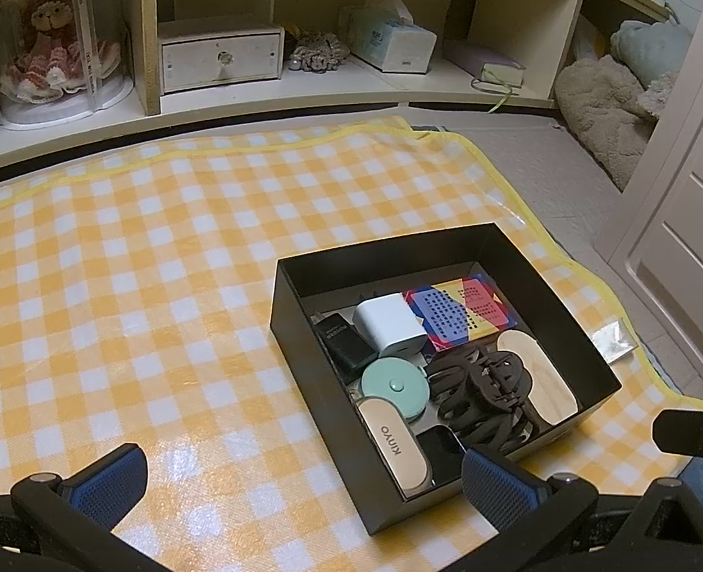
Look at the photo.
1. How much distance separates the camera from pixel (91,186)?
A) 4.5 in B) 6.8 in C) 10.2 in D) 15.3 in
D) 15.3 in
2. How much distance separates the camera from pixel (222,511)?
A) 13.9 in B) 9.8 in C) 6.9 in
B) 9.8 in
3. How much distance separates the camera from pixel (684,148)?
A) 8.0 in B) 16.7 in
B) 16.7 in
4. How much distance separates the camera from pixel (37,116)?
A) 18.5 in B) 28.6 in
A) 18.5 in
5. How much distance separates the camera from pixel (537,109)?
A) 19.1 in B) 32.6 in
B) 32.6 in
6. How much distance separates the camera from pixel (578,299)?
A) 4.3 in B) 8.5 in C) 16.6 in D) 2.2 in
C) 16.6 in
